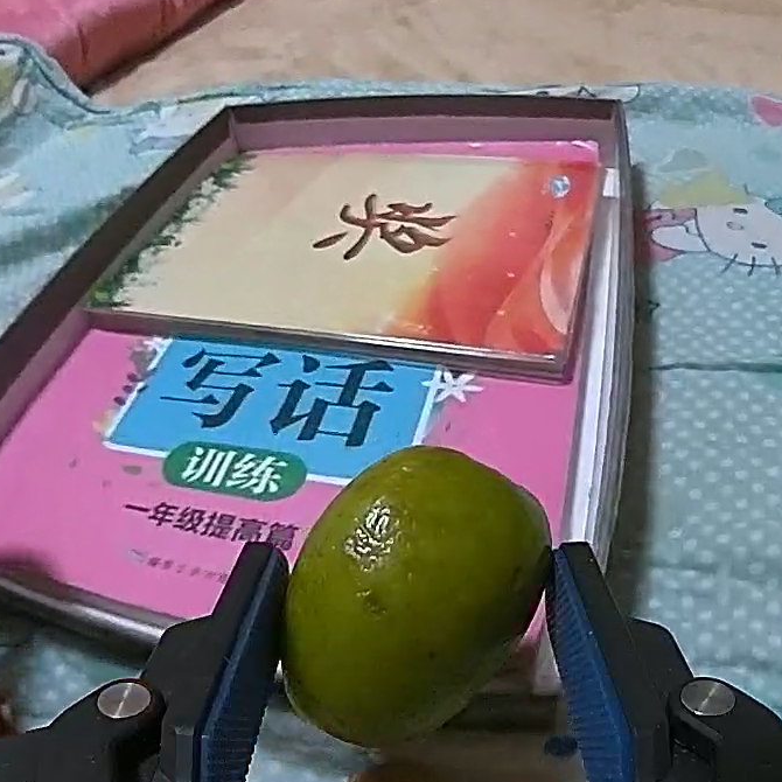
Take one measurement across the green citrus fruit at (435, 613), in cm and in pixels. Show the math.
Actual size ~ 3.7 cm
Edges: (302, 545), (511, 653)
Apparent size = sqrt((511 - 302)**2 + (653 - 545)**2) = 235 px
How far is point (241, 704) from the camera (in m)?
0.081
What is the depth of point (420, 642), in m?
0.101
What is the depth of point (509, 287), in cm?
26.5
